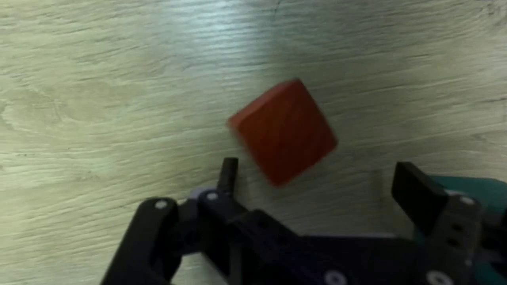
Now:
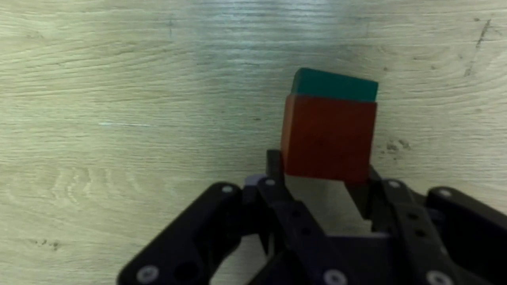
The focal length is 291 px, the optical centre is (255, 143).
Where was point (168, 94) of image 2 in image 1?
hidden
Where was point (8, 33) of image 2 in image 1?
[53, 176]
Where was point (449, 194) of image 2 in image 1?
on the gripper
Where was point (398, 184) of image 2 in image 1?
on the gripper
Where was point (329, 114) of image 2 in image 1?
moved
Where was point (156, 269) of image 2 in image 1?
on the gripper
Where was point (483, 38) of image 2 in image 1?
out of view
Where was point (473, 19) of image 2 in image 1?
out of view
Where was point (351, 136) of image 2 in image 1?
moved
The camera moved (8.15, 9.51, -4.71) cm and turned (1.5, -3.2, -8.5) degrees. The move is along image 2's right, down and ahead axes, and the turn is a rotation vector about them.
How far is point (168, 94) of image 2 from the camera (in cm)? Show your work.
In image 1: hidden, so can't triangulate
Estimated depth ≈ 23.2 cm
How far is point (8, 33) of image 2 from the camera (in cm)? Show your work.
In image 1: (53, 176)
Lens distortion: small
Corrected for the turn = (53, 176) rotated by (-1.5, 3.2, 8.5) degrees = (73, 154)
Parallax in y = 154 - 33 = 121 px
Pixels from centre = 154 - 143 = 11 px
Depth = (focal length × move down - pixels from centre × move ahead) / parallax = (291 × 9.51 - 11 × (-4.71)) / 121 = (2767.41 - (-51.81)) / 121 = 2819.22 / 121 = 23.3 cm
